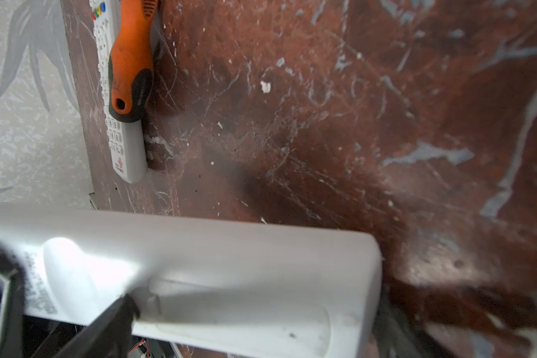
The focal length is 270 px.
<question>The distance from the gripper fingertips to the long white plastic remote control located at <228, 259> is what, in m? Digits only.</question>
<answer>0.023</answer>
